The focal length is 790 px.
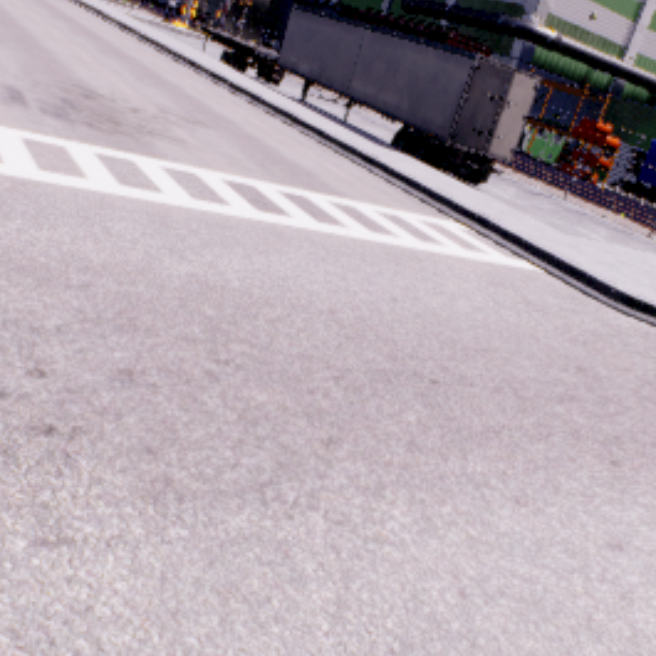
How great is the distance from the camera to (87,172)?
11485 millimetres

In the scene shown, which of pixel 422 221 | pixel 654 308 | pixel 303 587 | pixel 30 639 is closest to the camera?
pixel 30 639

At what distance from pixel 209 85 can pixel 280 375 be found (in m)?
24.4

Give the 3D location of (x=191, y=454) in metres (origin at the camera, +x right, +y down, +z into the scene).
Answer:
(-0.86, 0.81, 5.21)

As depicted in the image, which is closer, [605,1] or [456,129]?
[456,129]

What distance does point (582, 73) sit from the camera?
47422 millimetres

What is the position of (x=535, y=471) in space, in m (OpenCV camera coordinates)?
(1.74, 1.18, 6.42)

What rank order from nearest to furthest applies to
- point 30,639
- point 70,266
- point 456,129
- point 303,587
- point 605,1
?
point 30,639
point 303,587
point 70,266
point 456,129
point 605,1

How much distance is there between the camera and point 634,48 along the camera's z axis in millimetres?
48077

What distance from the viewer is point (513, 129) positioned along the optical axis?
2525 cm

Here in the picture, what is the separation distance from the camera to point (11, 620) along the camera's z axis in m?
3.55

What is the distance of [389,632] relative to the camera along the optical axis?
410 centimetres

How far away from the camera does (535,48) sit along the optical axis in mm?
45199

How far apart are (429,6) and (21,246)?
47848 millimetres

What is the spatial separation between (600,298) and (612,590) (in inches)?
371

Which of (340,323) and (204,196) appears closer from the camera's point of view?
(340,323)

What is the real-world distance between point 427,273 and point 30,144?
6103 millimetres

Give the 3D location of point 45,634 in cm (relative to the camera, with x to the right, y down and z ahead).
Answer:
(-119, 132, 352)

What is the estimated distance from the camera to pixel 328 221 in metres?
13.2

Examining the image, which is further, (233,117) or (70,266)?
(233,117)

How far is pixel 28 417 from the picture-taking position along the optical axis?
5.10m

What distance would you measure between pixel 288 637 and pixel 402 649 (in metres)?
0.60

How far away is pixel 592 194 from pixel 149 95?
18206mm
